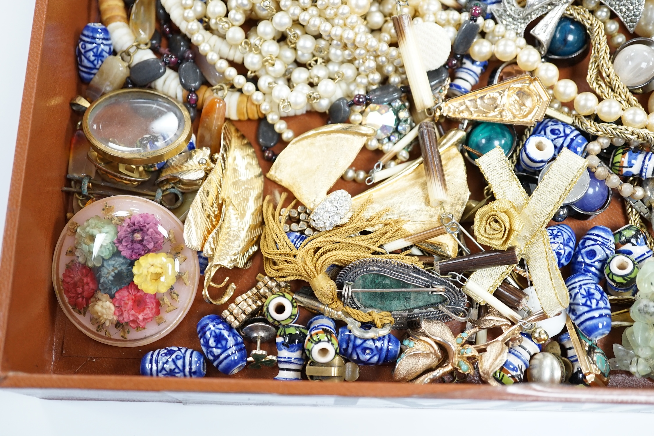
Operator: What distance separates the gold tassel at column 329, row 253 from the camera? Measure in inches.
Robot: 8.8 in
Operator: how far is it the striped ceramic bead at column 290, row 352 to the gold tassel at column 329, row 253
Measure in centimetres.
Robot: 3.1 cm
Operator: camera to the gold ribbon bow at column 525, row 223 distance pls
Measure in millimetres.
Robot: 226 mm
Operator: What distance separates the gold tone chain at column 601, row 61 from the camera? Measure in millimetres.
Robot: 243 mm
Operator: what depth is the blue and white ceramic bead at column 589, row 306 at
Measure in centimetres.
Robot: 22.0 cm
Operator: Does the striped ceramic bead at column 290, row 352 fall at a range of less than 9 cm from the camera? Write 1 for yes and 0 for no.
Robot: 0
